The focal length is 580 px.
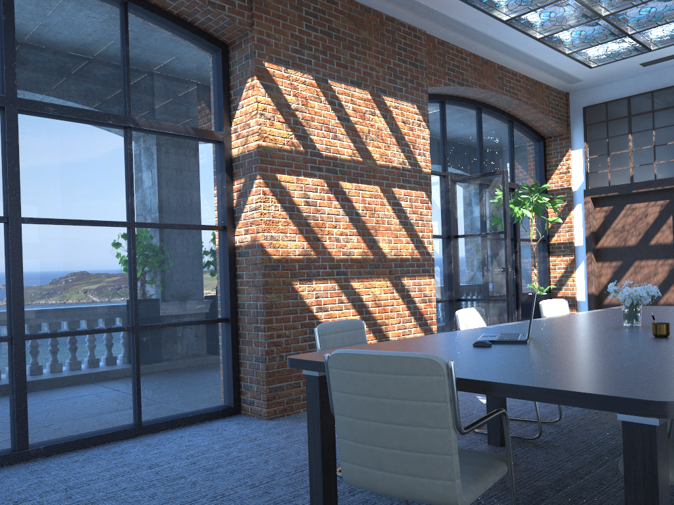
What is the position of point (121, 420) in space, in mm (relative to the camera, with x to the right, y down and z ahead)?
(-1705, 1146, 4614)

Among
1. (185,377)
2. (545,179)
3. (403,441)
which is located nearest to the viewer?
(403,441)

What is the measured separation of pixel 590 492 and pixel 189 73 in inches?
174

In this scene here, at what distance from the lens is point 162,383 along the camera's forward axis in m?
4.86

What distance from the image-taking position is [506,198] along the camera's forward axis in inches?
280

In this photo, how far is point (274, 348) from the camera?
507 cm

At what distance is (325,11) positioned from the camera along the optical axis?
5605 millimetres

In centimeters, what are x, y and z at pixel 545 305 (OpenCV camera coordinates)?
(195, 28, 547)

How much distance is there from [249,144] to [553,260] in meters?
6.11

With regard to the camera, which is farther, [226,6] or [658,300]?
[658,300]

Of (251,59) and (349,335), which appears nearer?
(349,335)

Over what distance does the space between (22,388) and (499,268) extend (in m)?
5.34

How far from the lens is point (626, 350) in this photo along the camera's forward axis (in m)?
2.74

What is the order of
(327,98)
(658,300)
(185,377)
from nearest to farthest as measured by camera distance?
(185,377) < (327,98) < (658,300)

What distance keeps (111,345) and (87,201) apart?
1133 millimetres

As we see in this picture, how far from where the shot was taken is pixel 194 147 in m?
5.13

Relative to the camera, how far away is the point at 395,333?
243 inches

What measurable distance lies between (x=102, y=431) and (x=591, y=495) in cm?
347

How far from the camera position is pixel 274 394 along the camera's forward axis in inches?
199

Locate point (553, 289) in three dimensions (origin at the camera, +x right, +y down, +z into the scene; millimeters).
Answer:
(3489, 224, 9411)

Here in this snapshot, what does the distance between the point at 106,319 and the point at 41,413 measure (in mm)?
815

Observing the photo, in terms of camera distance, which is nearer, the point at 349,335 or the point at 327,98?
the point at 349,335

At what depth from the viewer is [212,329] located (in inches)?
205
